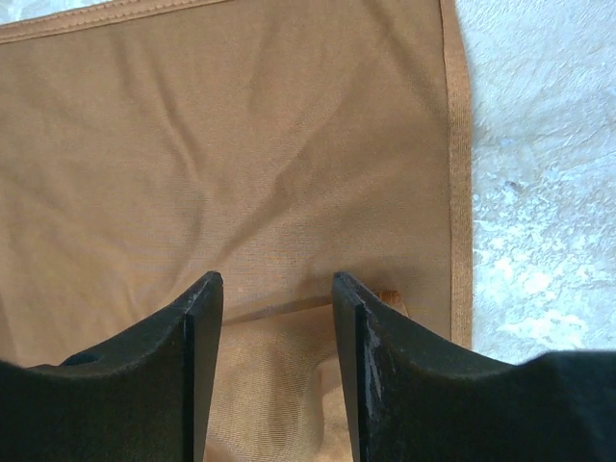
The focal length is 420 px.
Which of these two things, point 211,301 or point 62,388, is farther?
point 211,301

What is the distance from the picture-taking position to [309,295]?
0.627 feet

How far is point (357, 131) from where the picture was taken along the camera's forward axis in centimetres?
16.9

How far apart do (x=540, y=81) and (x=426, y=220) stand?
2.52 inches

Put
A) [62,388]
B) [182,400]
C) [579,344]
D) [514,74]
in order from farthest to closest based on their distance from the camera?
[579,344], [514,74], [182,400], [62,388]

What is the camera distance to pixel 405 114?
0.542 ft

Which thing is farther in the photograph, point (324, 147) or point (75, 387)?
point (324, 147)

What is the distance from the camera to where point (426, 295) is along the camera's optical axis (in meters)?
0.18

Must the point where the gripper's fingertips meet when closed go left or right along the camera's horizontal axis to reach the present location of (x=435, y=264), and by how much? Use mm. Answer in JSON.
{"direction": "right", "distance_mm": 65}

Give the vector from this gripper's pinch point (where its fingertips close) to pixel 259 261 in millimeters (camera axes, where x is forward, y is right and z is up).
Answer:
(41, -11, 4)

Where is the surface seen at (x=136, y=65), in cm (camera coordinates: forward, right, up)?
(17.4, -7.4, 7.1)

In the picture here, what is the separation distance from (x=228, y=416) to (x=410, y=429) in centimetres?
13.6

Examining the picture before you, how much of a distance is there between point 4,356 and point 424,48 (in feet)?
0.89

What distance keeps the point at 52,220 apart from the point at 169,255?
6.4 cm

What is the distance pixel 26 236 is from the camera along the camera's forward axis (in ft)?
0.67

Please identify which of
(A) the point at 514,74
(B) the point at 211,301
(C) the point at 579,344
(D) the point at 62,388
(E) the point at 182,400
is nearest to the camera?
(D) the point at 62,388

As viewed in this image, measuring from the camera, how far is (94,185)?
192 millimetres

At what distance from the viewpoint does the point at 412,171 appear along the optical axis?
0.560ft

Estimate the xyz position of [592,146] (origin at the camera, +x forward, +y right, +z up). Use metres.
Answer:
(0.159, 0.104, 0.031)

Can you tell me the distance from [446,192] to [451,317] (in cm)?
5.5

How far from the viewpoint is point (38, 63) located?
0.18 meters

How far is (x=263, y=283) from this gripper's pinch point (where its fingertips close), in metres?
0.05

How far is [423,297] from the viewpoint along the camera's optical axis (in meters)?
0.18

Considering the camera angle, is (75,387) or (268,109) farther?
(268,109)

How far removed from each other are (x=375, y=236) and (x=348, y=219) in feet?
0.04

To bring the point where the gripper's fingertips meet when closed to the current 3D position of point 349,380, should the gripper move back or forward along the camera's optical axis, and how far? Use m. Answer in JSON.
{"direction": "back", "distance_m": 0.032}

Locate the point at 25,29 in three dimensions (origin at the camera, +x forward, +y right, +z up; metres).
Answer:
(0.177, -0.125, 0.089)
